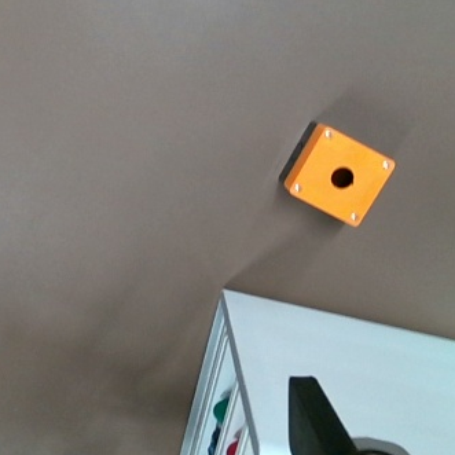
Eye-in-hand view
[request] Would the jaws have to travel up or down in the wrist-cam image to be aimed directly at the orange box at pixel 338,175?
A: down
B: up
[reply] B: up
[request] how far is the orange box at pixel 338,175 in front of gripper along the direction its pointing
A: 0.177 metres
B: 0.353 metres
[reply] B: 0.353 metres
[request] Which side of the fingers is the orange box at pixel 338,175 on, and how far over?
A: 0.180 metres right
B: 0.180 metres left
[reply] A: 0.180 metres right
